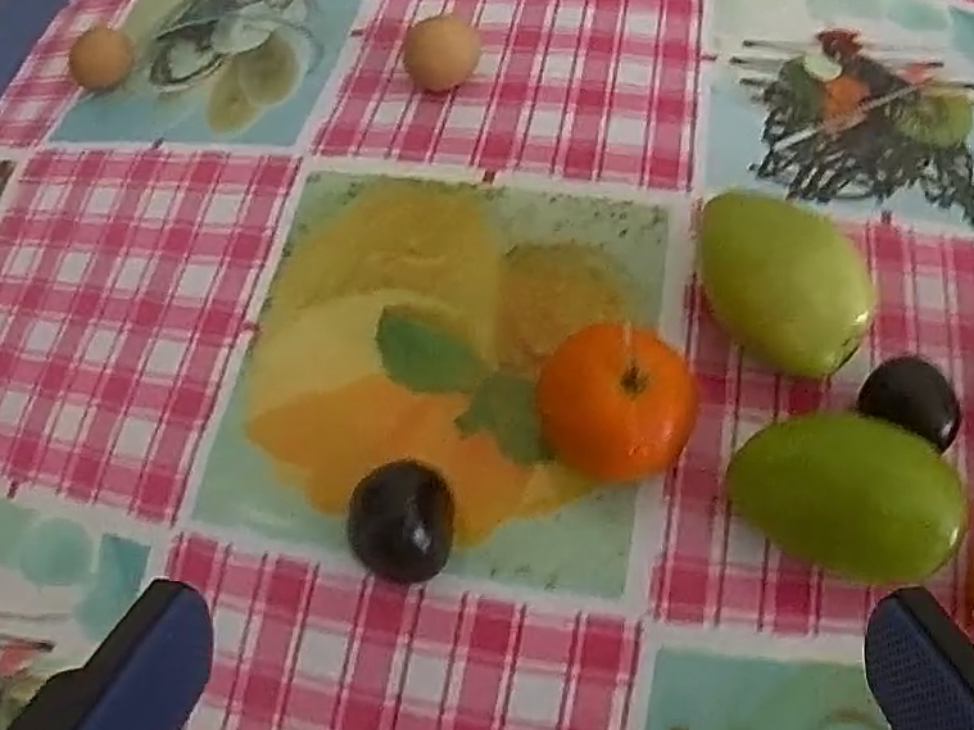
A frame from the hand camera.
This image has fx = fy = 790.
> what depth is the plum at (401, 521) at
17 centimetres
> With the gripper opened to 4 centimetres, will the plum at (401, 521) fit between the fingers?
Yes
